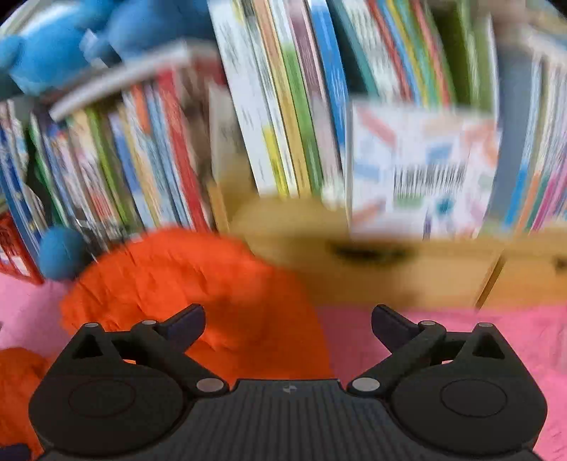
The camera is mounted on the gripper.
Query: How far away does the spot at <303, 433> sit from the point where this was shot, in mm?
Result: I'd say 41 millimeters.
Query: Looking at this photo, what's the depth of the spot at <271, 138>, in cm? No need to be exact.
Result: 21 centimeters or so.
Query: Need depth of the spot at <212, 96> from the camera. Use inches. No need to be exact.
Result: About 7 inches from the camera.
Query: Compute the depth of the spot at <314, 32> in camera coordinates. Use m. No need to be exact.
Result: I'd say 0.16 meters.
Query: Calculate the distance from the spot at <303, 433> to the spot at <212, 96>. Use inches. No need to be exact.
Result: approx 9 inches
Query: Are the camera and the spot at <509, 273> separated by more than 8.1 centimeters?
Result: yep
